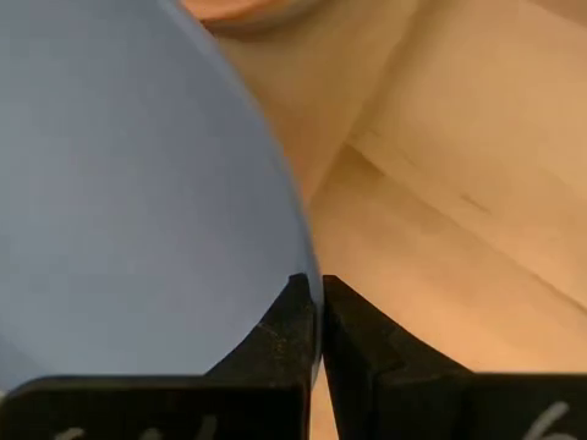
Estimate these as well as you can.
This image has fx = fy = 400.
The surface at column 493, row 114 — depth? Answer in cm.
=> Approximately 21.5 cm.
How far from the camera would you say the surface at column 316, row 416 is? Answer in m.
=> Close to 0.291 m.
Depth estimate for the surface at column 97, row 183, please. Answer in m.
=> I'd estimate 0.128 m.
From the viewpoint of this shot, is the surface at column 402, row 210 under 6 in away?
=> no
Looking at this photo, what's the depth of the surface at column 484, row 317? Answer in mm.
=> I'd say 232 mm.
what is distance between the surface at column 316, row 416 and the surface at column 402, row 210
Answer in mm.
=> Straight line: 165 mm.
